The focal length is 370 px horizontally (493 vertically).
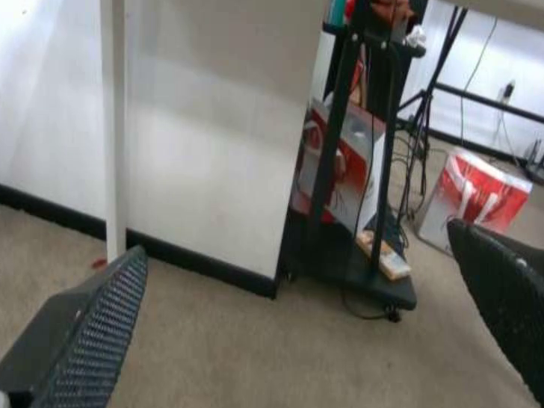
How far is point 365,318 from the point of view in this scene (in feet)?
3.464

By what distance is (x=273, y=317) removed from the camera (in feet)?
3.178

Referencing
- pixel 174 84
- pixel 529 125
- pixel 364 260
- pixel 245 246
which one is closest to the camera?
pixel 174 84

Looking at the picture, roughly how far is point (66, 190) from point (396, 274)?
976 mm

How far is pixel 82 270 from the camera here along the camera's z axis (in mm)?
921

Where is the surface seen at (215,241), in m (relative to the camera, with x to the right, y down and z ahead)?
(-0.154, 0.079, 0.992)

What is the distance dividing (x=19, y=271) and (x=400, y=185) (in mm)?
1677

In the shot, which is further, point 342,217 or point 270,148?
point 342,217

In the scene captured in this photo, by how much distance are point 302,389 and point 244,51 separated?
1.939 feet

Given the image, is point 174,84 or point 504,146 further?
point 504,146

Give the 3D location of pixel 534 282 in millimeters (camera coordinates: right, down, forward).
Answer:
(59, 13, 82)

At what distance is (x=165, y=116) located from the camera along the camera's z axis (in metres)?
0.889

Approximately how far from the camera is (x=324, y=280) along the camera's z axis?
104.7 cm

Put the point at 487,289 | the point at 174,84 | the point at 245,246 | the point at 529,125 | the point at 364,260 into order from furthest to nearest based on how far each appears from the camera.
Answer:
1. the point at 529,125
2. the point at 364,260
3. the point at 245,246
4. the point at 174,84
5. the point at 487,289

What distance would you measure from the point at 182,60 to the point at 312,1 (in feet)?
1.016

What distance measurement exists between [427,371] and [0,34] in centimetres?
126.8

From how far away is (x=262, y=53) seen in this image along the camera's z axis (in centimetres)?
81.6

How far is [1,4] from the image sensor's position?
848mm

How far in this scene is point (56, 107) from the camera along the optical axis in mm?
919

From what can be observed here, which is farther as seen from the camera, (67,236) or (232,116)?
(67,236)

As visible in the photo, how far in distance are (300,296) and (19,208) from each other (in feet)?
2.758

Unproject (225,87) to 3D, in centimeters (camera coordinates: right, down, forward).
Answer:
(-10.9, -20.3, 85.0)

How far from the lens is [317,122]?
1.109 m
